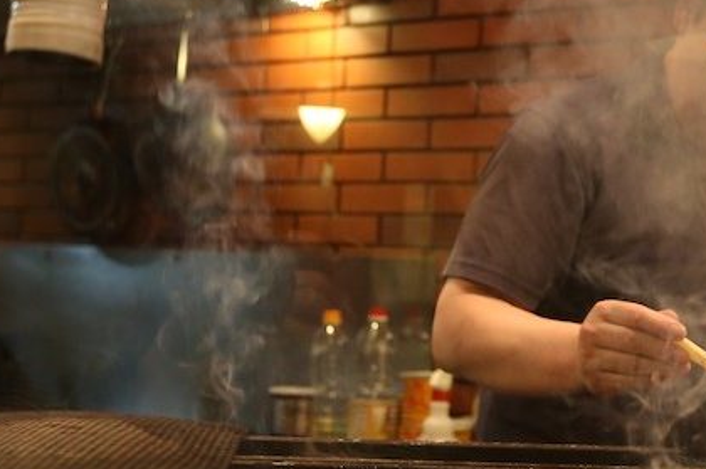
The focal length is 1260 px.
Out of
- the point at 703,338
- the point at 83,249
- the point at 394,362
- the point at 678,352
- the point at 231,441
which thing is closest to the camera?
the point at 231,441

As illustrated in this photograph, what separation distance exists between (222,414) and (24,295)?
100 centimetres

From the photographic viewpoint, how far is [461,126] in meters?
3.64

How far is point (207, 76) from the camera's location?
4159 mm

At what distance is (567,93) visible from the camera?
1.98 metres

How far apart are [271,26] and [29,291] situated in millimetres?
1179

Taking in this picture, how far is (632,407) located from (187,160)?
2671 mm

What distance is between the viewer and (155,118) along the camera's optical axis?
4222mm

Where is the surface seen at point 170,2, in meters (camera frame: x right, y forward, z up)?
(-0.52, 3.70, 0.67)

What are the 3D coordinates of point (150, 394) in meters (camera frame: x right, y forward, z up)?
(-0.59, 3.83, -0.47)

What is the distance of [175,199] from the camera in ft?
13.8

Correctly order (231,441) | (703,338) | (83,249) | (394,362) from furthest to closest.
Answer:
(83,249) > (394,362) > (703,338) > (231,441)

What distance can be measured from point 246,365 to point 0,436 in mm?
2558

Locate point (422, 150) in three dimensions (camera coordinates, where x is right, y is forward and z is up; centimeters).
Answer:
(21, 371, 25)

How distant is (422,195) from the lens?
3.69 metres

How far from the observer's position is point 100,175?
169 inches

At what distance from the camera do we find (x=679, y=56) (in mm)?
2081

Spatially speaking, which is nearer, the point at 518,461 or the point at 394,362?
the point at 518,461

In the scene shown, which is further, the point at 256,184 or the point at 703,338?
the point at 256,184

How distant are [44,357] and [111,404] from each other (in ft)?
1.20

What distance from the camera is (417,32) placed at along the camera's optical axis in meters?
3.78

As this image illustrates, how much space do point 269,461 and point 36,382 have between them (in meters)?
3.15

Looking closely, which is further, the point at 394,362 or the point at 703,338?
the point at 394,362
